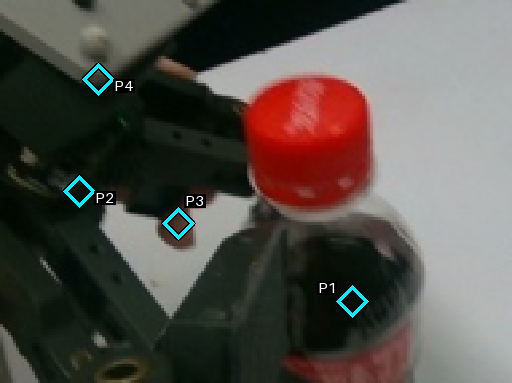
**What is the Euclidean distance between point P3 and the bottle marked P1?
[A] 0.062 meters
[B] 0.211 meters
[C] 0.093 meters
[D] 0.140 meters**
C

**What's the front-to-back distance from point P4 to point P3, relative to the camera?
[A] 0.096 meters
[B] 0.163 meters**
A

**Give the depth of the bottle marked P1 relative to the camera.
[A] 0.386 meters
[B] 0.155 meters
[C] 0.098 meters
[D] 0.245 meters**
B

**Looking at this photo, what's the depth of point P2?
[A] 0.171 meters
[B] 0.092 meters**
A

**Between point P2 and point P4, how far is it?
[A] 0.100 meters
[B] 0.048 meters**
B

